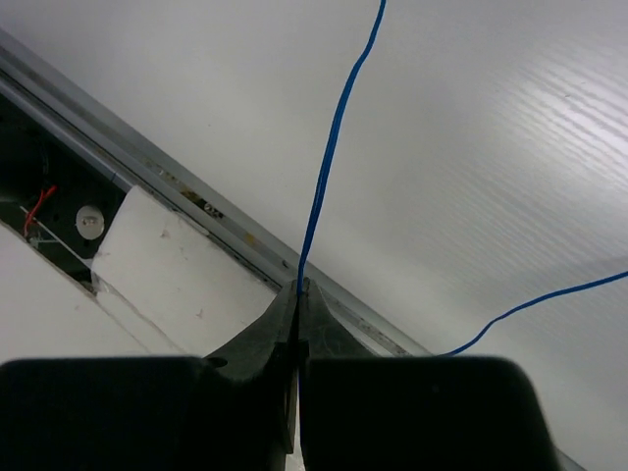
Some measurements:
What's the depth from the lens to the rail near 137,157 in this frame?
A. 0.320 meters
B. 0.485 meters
A
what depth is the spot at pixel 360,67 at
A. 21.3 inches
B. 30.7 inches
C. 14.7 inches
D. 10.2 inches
D
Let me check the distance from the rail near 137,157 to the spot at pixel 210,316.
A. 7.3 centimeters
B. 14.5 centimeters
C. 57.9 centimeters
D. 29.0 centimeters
B
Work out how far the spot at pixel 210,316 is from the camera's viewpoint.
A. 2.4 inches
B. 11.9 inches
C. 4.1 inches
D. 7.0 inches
B
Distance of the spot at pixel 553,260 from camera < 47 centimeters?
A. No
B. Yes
B
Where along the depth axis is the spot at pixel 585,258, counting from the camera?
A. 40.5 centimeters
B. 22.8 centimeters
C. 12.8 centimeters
B
